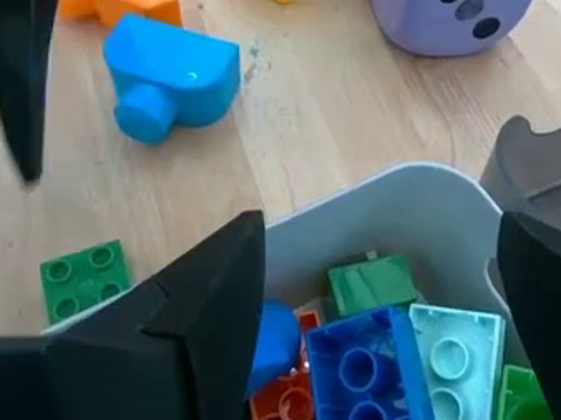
The blue block @ column 175, row 67 has a depth from the camera of 25.8 centimeters.
Measured across, the blue block @ column 175, row 67 comes to 5.9 centimeters.
